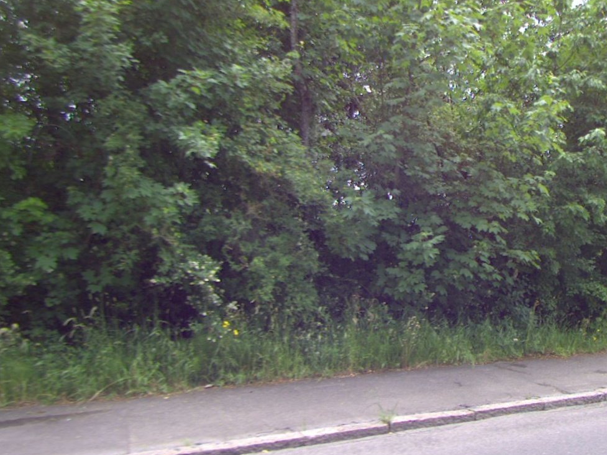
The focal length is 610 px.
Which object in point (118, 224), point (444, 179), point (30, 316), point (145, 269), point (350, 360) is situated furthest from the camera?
point (444, 179)

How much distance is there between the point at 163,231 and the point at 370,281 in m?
3.26

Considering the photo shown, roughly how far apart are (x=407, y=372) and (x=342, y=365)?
81 cm

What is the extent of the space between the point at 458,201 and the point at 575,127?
114 inches

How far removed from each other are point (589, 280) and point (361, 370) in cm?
495

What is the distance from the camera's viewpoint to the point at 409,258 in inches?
312

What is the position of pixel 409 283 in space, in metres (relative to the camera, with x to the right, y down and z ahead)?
(1.42, 0.72, 8.10)

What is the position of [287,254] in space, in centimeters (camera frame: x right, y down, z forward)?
(-18, 32, 749)

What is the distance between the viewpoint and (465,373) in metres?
7.19

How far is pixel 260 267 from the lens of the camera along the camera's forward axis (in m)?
7.16

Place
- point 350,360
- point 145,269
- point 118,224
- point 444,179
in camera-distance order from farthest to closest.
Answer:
point 444,179, point 145,269, point 350,360, point 118,224

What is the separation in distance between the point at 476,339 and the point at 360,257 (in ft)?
6.94

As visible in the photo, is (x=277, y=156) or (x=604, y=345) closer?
(x=277, y=156)

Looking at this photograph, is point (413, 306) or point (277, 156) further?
point (413, 306)

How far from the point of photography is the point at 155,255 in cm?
764

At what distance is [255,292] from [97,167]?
7.08 ft

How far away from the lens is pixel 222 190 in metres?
7.66

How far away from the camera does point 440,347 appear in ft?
26.0

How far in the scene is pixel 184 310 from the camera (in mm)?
8310

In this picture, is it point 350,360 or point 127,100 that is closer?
point 127,100

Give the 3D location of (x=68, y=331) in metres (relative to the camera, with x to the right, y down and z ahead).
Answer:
(-2.87, 1.24, 7.83)

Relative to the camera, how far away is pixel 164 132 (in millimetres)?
6241

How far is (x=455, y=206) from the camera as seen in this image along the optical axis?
29.1 ft
